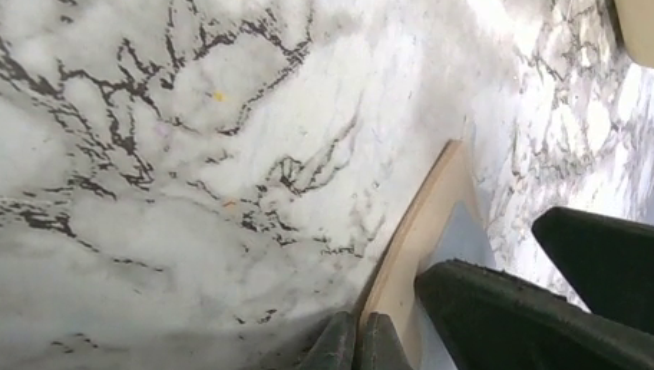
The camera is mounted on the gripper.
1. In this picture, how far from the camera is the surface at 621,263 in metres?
0.194
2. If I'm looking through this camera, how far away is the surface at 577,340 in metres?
0.131
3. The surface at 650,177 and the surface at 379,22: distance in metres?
0.593
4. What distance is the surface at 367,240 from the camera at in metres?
0.150
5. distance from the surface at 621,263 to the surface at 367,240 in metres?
0.098
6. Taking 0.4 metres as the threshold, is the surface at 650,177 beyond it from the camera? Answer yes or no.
yes
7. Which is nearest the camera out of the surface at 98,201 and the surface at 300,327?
surface at 98,201
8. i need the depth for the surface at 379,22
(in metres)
0.129
